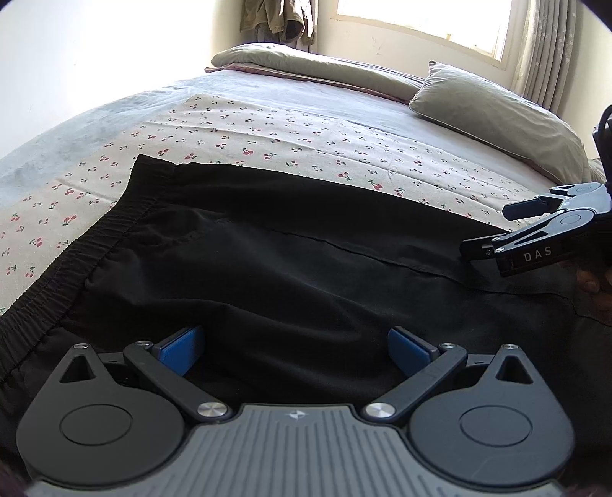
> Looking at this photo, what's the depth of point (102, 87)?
approx. 84.1 cm
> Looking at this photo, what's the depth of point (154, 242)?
approx. 18.4 cm
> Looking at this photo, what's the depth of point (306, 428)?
approx. 5.4 cm
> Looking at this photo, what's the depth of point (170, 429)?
approx. 5.0 cm
